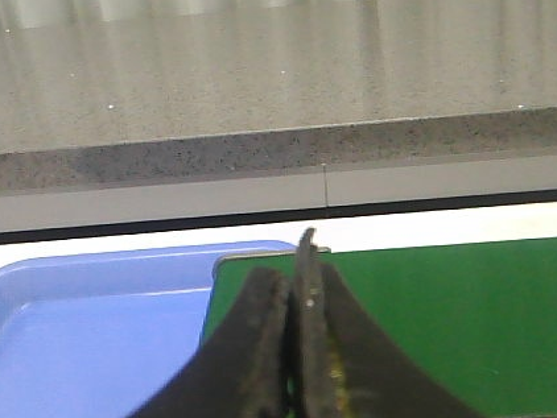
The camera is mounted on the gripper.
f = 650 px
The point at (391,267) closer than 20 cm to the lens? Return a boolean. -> false
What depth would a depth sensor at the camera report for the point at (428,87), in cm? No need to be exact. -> 65 cm
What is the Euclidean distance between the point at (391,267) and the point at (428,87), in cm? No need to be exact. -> 29 cm
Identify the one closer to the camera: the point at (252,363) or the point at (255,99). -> the point at (252,363)
